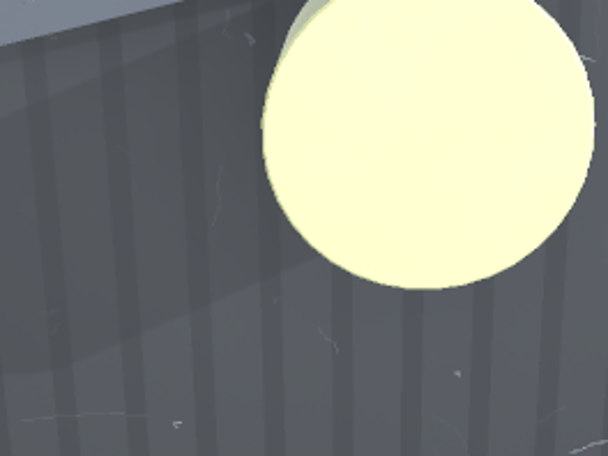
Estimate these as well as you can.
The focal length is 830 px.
Depth check: which is nearer the camera, the cylinder at (424, 123) or pixel (176, 445)?
A) the cylinder at (424, 123)
B) pixel (176, 445)
A
Depth check: which is nearer the camera, pixel (551, 365) or pixel (351, 116)?
A) pixel (551, 365)
B) pixel (351, 116)
B
Tell me the distance from the viewpoint to pixel (100, 169).
A) 10 cm
B) 17 cm
B
Let me check the distance from the cylinder at (424, 123) to pixel (176, 445).
A) 39 cm
B) 10 cm
C) 20 cm
B
